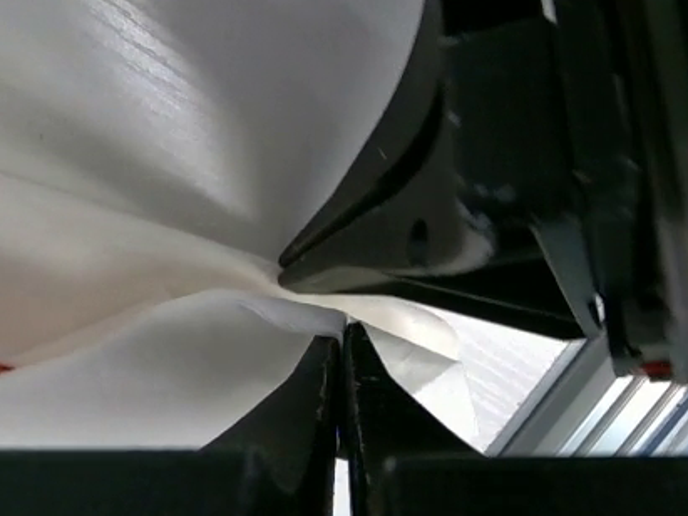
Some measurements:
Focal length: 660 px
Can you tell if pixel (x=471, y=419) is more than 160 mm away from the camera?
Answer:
yes
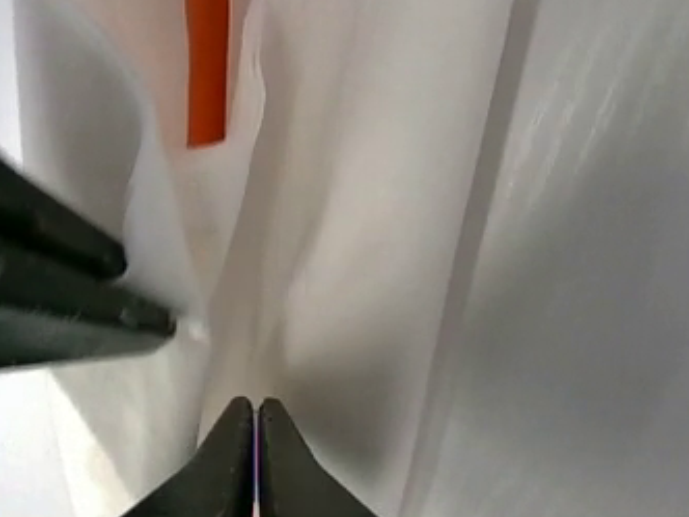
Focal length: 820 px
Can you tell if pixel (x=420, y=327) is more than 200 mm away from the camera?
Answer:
no
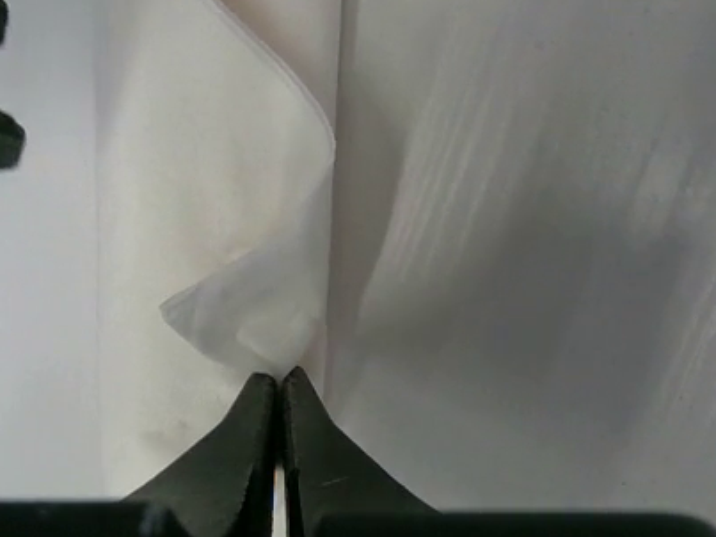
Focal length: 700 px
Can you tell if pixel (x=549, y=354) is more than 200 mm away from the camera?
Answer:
no
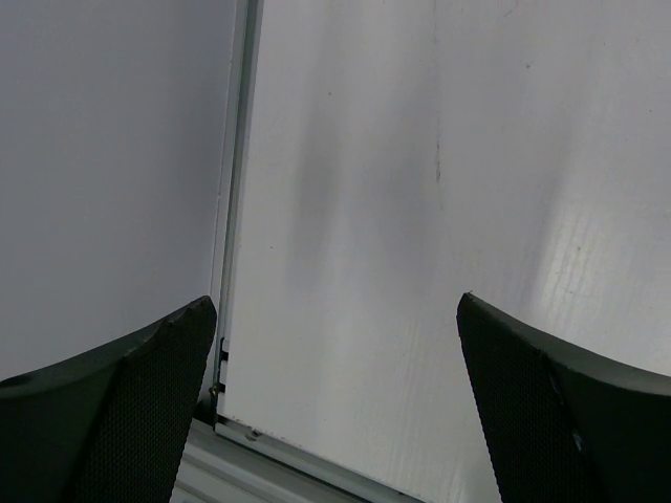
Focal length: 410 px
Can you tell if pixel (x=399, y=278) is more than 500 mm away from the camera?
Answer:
no
